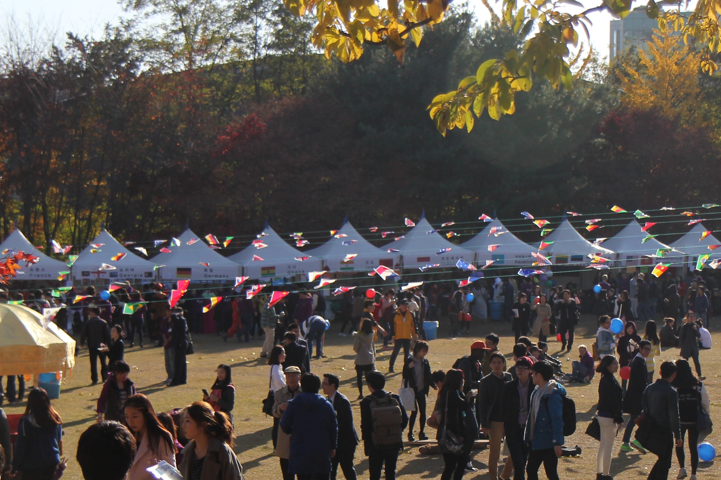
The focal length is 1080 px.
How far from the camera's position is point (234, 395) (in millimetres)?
16482

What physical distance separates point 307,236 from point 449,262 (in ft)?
35.8

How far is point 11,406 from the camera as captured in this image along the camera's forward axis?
19.6 metres

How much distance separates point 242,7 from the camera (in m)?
54.1

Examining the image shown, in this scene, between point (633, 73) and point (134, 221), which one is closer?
point (134, 221)

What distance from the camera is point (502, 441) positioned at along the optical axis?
1239 cm

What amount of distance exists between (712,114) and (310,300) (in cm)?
3472

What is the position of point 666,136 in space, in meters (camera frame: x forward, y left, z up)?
(43.96, -12.30, 4.10)

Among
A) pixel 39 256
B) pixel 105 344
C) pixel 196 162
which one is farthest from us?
pixel 196 162

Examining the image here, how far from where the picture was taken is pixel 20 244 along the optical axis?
97.0 feet

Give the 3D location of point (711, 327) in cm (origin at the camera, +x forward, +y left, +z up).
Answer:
(3393, -1106, -278)

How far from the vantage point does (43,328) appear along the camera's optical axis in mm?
14327

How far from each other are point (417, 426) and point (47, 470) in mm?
7592

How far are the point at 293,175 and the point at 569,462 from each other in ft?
89.4

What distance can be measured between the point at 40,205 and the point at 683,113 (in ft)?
98.3

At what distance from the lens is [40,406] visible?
960cm

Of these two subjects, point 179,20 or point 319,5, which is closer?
point 319,5

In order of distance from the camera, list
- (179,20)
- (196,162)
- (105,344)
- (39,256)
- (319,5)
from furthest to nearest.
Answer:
1. (179,20)
2. (196,162)
3. (39,256)
4. (105,344)
5. (319,5)

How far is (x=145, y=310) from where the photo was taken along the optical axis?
30.7m

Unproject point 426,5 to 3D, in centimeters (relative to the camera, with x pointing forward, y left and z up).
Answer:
(563, -34, 118)

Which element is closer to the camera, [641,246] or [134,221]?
[641,246]

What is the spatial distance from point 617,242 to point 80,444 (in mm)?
29329

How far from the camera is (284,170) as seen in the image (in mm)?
40372
